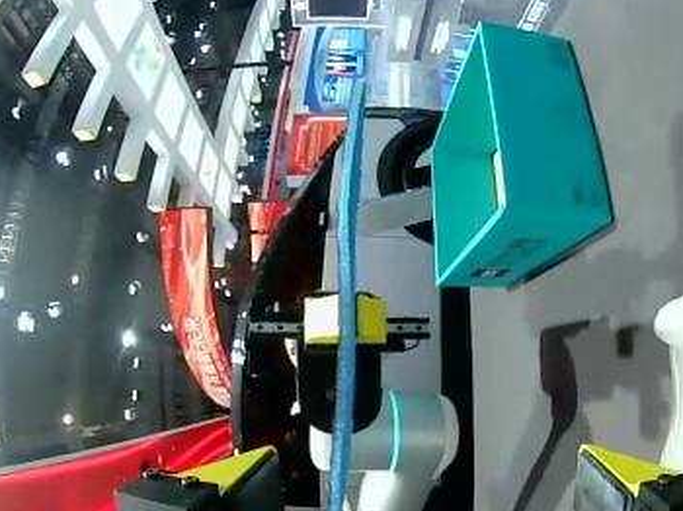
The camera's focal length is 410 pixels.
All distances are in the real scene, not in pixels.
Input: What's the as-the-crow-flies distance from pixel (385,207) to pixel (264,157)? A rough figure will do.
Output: roughly 6.7 meters
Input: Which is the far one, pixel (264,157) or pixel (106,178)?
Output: pixel (264,157)
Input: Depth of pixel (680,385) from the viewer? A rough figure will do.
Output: roughly 0.2 meters
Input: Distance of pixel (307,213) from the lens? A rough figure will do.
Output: roughly 2.9 meters
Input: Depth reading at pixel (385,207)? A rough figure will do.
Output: roughly 0.9 meters
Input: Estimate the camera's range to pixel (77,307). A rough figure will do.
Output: roughly 4.9 meters
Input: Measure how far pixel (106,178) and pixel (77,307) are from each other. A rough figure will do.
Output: roughly 1.9 meters
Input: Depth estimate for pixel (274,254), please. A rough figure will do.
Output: roughly 2.8 meters
